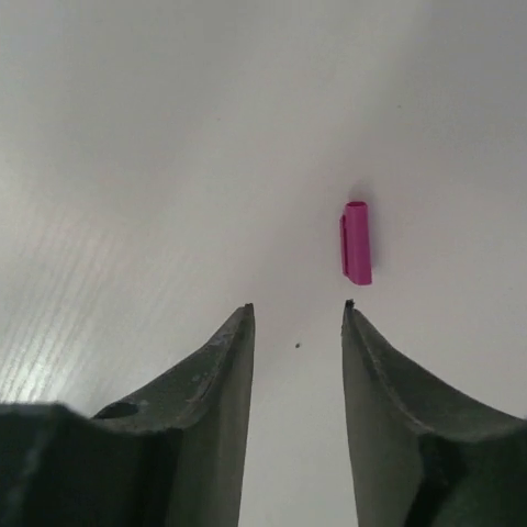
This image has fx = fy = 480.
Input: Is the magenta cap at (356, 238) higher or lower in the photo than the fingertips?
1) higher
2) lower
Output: 1
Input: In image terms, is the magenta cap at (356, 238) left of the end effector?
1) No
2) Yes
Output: 1
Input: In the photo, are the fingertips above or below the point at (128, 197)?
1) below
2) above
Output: 1
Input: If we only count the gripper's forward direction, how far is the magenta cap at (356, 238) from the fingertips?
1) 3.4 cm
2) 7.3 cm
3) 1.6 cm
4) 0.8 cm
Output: 2
